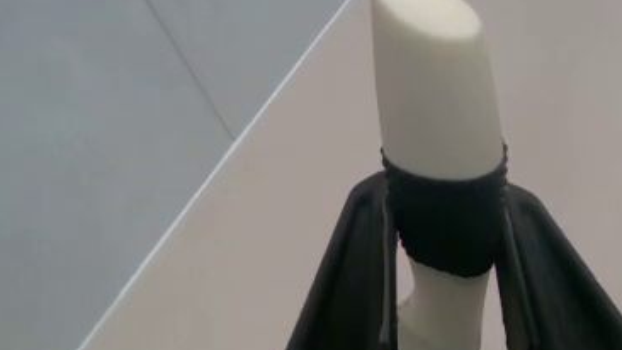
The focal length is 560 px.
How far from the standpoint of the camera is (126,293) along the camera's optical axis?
0.546 meters

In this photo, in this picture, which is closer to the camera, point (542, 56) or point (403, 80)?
point (403, 80)

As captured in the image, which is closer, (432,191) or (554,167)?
(432,191)

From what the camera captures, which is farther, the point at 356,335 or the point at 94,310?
the point at 94,310

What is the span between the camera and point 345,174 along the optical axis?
55.5 centimetres

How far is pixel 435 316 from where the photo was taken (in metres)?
0.123

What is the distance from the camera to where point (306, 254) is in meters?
0.502

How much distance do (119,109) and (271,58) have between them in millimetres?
211

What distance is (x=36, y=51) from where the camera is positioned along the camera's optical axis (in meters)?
0.459

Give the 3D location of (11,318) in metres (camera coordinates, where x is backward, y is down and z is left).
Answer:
(-0.465, 0.114, 0.232)

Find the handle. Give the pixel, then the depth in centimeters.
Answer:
(435, 67), 7.9 centimeters

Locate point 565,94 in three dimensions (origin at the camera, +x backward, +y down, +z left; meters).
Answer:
(-0.535, -0.083, -0.258)

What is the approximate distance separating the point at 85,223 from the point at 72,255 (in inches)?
1.16

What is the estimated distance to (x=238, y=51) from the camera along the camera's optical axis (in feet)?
2.076

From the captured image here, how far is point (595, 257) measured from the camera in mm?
402

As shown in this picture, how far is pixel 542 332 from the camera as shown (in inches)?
2.85

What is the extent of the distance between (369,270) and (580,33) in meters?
0.611
